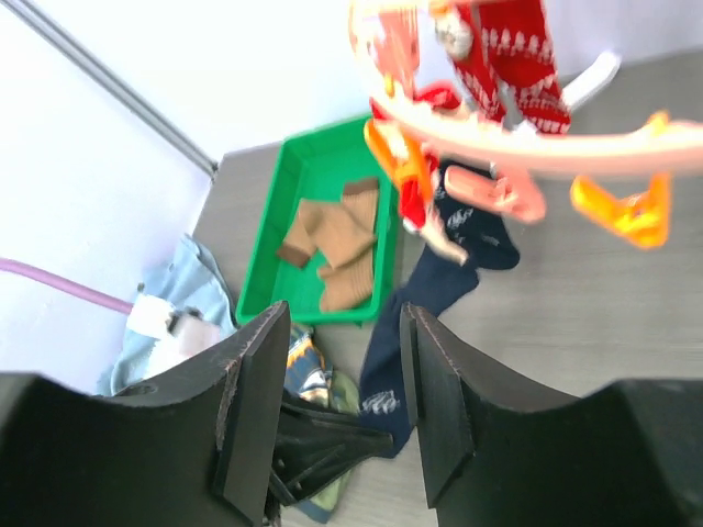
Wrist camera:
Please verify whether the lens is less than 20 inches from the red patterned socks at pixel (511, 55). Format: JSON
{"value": true}

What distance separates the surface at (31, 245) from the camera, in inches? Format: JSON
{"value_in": 28.7}

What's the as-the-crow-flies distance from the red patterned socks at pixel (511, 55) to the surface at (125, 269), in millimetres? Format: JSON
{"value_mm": 802}

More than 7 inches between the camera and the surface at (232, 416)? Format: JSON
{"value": false}

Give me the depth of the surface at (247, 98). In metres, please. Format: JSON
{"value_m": 0.830}

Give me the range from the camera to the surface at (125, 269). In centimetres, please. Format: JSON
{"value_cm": 87.4}

